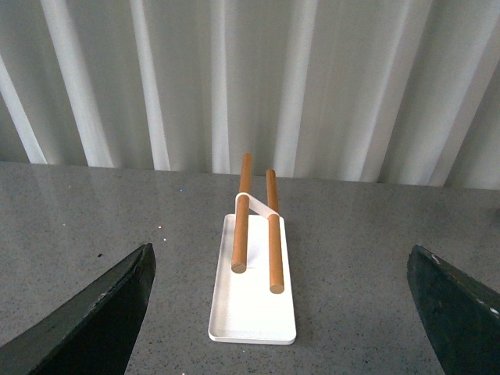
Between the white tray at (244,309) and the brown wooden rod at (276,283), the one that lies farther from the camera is the white tray.
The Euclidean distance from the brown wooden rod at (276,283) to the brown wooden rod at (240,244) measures 0.052 meters.
